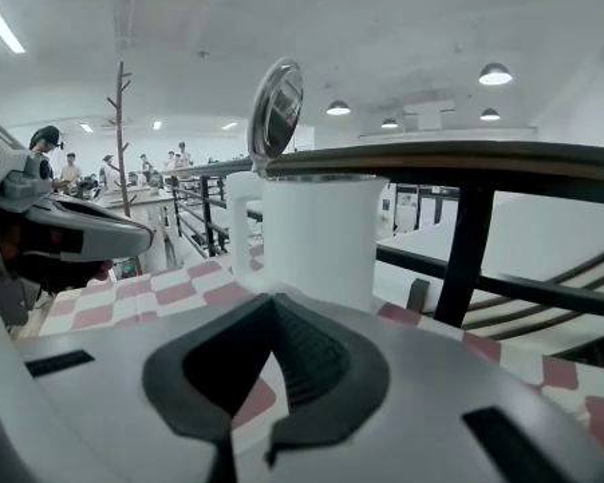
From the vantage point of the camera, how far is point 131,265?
1606 millimetres

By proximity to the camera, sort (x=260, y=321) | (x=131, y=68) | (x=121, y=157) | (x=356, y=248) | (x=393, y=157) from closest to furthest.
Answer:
(x=260, y=321), (x=356, y=248), (x=393, y=157), (x=121, y=157), (x=131, y=68)

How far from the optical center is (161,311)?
1.067 ft

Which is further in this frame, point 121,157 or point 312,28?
point 312,28

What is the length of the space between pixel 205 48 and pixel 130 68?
153.4 centimetres

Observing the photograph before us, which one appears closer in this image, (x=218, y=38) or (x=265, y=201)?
(x=265, y=201)

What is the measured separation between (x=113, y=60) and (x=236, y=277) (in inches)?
185.72

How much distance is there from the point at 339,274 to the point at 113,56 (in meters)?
4.80

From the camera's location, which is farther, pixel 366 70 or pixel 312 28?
pixel 366 70

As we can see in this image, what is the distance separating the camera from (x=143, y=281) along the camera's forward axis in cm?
40.6

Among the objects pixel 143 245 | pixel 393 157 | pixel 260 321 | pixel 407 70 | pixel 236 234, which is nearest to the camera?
pixel 260 321

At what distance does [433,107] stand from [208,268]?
6.29m

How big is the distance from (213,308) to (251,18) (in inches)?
160.75

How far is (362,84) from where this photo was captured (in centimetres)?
412.8

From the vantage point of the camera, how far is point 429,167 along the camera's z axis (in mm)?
312

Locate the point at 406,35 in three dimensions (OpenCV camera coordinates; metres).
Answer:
(2.045, -3.490, 2.265)

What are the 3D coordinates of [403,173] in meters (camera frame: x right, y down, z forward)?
(0.195, -0.121, 0.351)

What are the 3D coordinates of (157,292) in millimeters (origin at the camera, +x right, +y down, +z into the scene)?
(-304, 123, 376)

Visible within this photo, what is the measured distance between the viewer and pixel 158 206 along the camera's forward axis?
1.56 meters

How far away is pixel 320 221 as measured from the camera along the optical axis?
186 mm

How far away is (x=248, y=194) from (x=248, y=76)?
469.4cm

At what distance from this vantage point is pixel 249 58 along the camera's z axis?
295.5 centimetres

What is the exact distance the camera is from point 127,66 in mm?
1965
